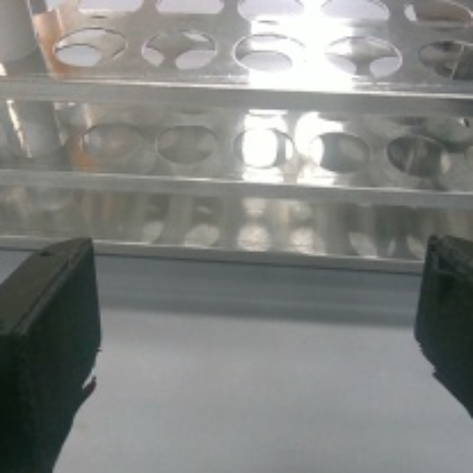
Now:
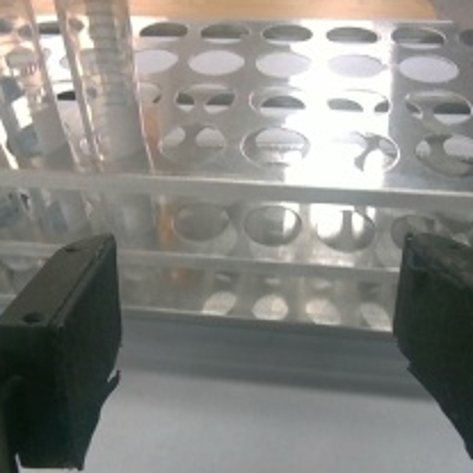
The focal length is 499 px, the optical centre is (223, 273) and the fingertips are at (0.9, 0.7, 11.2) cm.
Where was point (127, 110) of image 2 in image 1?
[17, 5]
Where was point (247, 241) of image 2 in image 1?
[168, 157]
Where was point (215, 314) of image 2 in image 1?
[142, 242]
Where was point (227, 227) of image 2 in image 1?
[145, 139]
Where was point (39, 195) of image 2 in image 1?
out of view
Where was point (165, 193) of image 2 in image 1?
[75, 99]
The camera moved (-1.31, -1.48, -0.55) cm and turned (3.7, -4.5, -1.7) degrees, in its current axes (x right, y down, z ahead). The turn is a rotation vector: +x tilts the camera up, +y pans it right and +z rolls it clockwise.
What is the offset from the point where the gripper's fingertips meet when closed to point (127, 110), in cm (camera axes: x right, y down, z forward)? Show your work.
Same point in image 1: (17, 5)
Lens distortion: small
Without the rotation = (17, 5) rotated by (-3.7, 4.5, 1.7) degrees = (74, 47)
Disparity in y = 47 − 110 = -63 px
Pixels from centre = 47 − 273 = -226 px
Depth = (focal length × move down − pixels from centre × move ahead) ÷ disparity = (499 × (-1.48) − (-226) × (-0.55)) ÷ (-63) = (-738.52 − 124.3) ÷ (-63) = -862.82 ÷ (-63) = 13.7 cm
Right of the camera = (x − centre x) × depth ÷ focal length = (127 − 223) × 13.7 ÷ 499 = -2.6 cm
Down from the camera = (y − centre y) × depth ÷ focal length = (110 − 273) × 13.7 ÷ 499 = -4.5 cm
From the fingertips = (right, down, depth) − fingertips = (-2.6, -4.5, 13.7) − (0.9, 0.7, 11.2) = (-3.5, -5.2, 2.5) cm
Would the fingertips close on that exact spot? no
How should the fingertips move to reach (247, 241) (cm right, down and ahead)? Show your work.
Same point in image 1: (168, 157)
Lens distortion: small
Without the rotation = (168, 157) rotated by (-3.7, 4.5, 1.7) degrees = (211, 190)
Disparity in y = 190 − 241 = -51 px
Pixels from centre = 190 − 273 = -83 px
Depth = (focal length × move down − pixels from centre × move ahead) ÷ disparity = (499 × (-1.48) − (-83) × (-0.55)) ÷ (-51) = (-738.52 − 45.65) ÷ (-51) = -784.17 ÷ (-51) = 15.4 cm
Right of the camera = (x − centre x) × depth ÷ focal length = (247 − 223) × 15.4 ÷ 499 = 0.7 cm
Down from the camera = (y − centre y) × depth ÷ focal length = (241 − 273) × 15.4 ÷ 499 = -1.0 cm
From the fingertips = (right, down, depth) − fingertips = (0.7, -1.0, 15.4) − (0.9, 0.7, 11.2) = (-0.2, -1.7, 4.2) cm
Would the fingertips close on that exact spot? no
